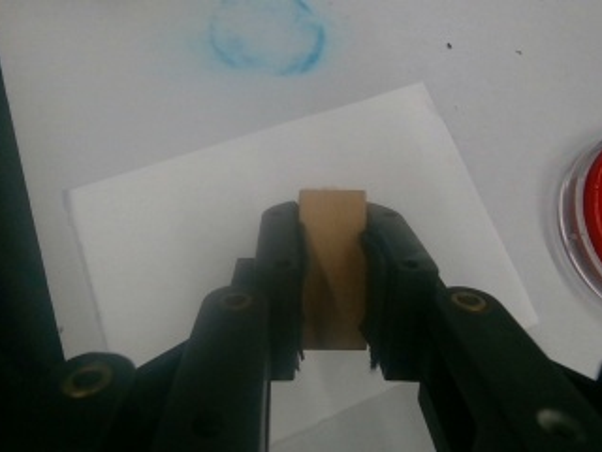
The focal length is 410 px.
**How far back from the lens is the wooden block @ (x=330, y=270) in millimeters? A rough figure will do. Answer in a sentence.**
The estimated depth of the wooden block @ (x=330, y=270) from the camera is 93 millimetres.

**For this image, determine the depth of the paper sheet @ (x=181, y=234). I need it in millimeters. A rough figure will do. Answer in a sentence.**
The camera depth at the paper sheet @ (x=181, y=234) is 147 millimetres.

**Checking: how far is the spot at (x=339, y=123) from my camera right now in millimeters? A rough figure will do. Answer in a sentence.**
The camera depth at the spot at (x=339, y=123) is 165 millimetres.

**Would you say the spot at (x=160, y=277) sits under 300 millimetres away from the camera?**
Yes.

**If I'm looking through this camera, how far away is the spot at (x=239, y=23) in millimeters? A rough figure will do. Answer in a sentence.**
Measured from the camera, the spot at (x=239, y=23) is 171 millimetres away.

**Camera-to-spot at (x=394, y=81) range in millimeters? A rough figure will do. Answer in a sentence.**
The spot at (x=394, y=81) is at a depth of 172 millimetres.

